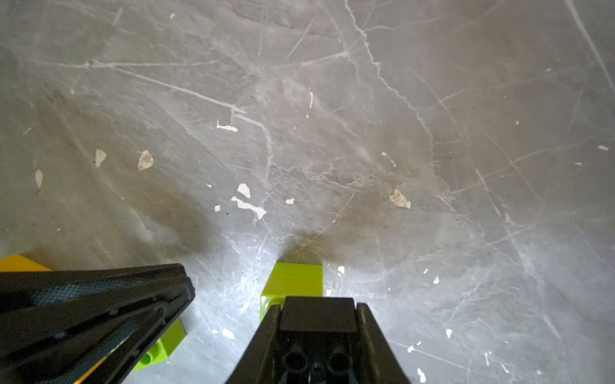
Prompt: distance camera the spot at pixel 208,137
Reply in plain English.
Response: The depth at the spot at pixel 208,137 is 14.2 cm.

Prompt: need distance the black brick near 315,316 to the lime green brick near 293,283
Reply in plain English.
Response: The distance of the black brick near 315,316 from the lime green brick near 293,283 is about 4.4 cm.

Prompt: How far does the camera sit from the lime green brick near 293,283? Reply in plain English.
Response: The estimated depth of the lime green brick near 293,283 from the camera is 12.3 cm.

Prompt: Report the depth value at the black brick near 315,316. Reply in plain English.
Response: Seen from the camera, the black brick near 315,316 lies at a depth of 8.1 cm.

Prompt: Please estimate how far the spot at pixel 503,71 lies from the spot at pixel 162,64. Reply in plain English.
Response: A string stretched from the spot at pixel 503,71 to the spot at pixel 162,64 would measure 21.9 cm.

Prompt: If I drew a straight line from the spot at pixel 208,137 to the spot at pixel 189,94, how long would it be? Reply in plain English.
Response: The actual distance between the spot at pixel 208,137 and the spot at pixel 189,94 is close to 2.8 cm.

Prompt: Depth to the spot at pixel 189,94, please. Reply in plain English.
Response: The spot at pixel 189,94 lies at roughly 14.0 cm from the camera.

